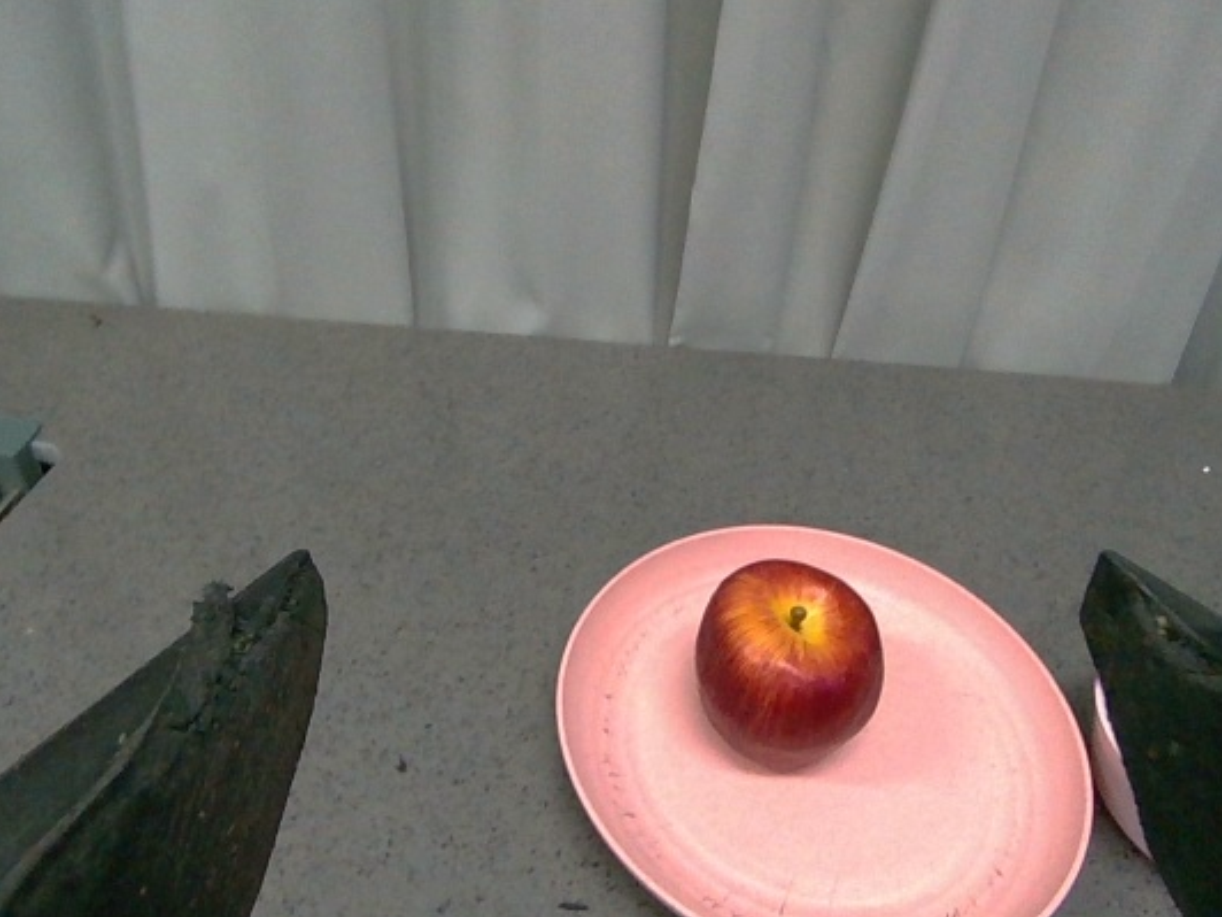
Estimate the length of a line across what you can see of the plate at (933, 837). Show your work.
True size ≈ 22.4 cm
Opposite edges: (561, 740), (1080, 740)
Size in pixels = 1080 - 561 = 519 px
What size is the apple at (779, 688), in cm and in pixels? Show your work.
True size ≈ 8.4 cm
Opposite edges: (756, 760), (820, 568)
Size in pixels = √((820 - 756)² + (760 - 568)²) = 202 px
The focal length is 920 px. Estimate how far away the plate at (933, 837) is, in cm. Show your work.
Depth = focal length × true size / size in pixels = 920 × 22.4 / 519 = 39.7 cm
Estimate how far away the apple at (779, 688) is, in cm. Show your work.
Depth = focal length × true size / size in pixels = 920 × 8.4 / 202 = 38.3 cm
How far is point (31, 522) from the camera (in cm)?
51.3
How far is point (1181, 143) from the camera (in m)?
0.604
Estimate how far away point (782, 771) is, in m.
0.391
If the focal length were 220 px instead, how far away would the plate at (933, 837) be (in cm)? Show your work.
Depth = focal length × true size / size in pixels = 220 × 22.4 / 519 = 9.5 cm
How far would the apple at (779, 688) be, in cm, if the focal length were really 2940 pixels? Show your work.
Depth = focal length × true size / size in pixels = 2940 × 8.4 / 202 = 122.3 cm
